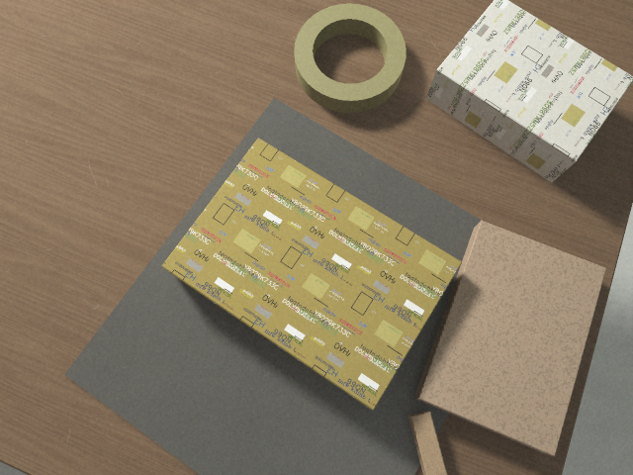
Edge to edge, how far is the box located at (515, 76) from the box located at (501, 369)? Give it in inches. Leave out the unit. 2.9
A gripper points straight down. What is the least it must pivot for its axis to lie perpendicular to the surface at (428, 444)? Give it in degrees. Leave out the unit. 0
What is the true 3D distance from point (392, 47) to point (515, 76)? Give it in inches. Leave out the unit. 4.9
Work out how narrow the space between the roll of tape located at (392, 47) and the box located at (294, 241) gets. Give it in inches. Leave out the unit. 3.2
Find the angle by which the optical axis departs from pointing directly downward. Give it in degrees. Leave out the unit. 16
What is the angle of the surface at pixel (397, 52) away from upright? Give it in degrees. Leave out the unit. 90
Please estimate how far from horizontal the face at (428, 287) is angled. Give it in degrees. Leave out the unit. 0
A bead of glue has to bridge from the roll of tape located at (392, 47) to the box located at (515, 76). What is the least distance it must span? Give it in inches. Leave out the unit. 1.3
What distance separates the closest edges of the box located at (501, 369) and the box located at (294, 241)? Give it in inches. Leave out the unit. 0.3
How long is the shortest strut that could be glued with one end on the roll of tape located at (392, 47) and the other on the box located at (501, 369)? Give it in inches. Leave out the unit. 6.2
